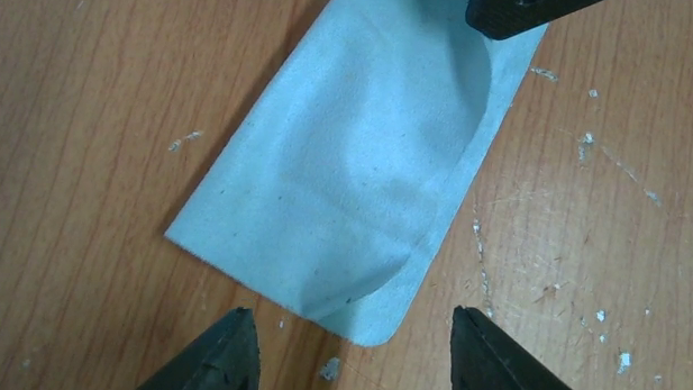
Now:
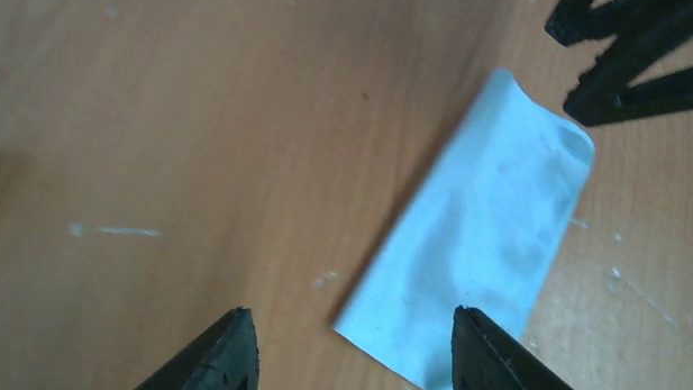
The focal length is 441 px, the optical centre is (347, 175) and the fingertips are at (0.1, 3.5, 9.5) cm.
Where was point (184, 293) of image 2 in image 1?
out of view
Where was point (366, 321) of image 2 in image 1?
[219, 224]
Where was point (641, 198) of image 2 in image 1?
[628, 45]
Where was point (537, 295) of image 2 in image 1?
[474, 173]
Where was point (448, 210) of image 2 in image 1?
[343, 70]
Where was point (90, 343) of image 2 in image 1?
out of view
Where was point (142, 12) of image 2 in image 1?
out of view
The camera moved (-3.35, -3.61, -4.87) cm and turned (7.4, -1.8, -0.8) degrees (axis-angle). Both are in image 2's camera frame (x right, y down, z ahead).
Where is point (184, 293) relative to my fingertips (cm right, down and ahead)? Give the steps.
Same point in image 1: out of view, so can't triangulate
Depth by eye ~ 17.0 cm
Right of the camera = (x - centre x) * depth / focal length = (184 - 347) * 17.0 / 441 = -6.3 cm
Down from the camera = (y - centre y) * depth / focal length = (293 - 175) * 17.0 / 441 = 4.5 cm
From the fingertips = (right, down, depth) - fingertips = (-6.3, 4.5, 17.0) - (0.1, 3.5, 9.5) = (-6.4, 1.0, 7.5) cm
If I closed now, would that point be between the fingertips? no
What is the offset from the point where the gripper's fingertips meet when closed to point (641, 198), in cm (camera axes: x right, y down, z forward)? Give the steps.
Same point in image 1: (628, 45)
Lens distortion: small
Without the rotation = (628, 45) rotated by (-7.4, 1.8, 0.8) degrees = (641, 107)
Parallax in y = 107 - 198 = -91 px
Pixels from centre = 107 - 175 = -68 px
Depth = (focal length * move down - pixels from centre * move ahead) / parallax = (441 * (-3.61) - (-68) * (-4.87)) / (-91) = (-1592.01 - 331.16) / (-91) = -1923.17 / (-91) = 21.1 cm
Right of the camera ~ 14.3 cm
Down from the camera ~ 1.1 cm
From the fingertips = (right, down, depth) - fingertips = (14.3, 1.1, 21.1) - (0.1, 3.5, 9.5) = (14.2, -2.4, 11.6) cm
If I closed now, would that point be between the fingertips? no
